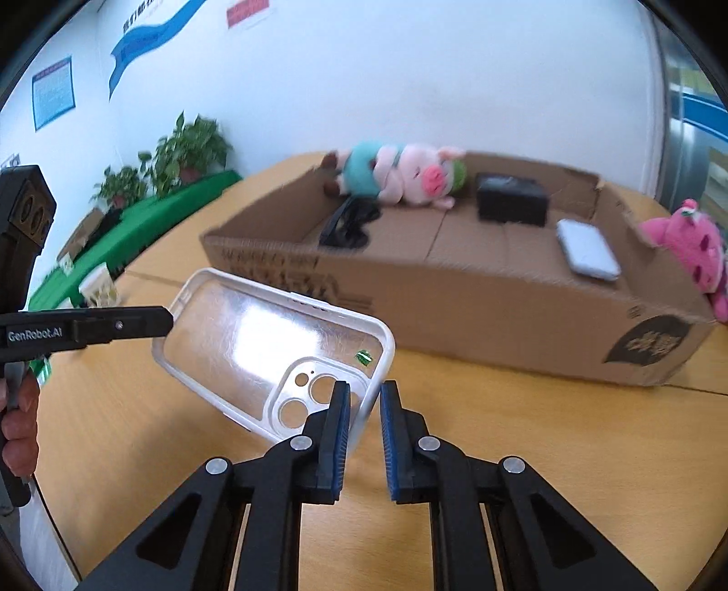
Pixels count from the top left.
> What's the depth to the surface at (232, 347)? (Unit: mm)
About 132 mm from the camera.
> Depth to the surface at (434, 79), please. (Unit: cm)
The surface at (434, 79) sits about 58.5 cm away.
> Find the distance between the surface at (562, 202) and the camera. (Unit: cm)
The surface at (562, 202) sits about 34.2 cm away.
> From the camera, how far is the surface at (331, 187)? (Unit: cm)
Its depth is about 36.9 cm.
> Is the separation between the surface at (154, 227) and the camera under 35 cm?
No.
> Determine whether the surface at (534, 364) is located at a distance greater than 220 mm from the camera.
No.
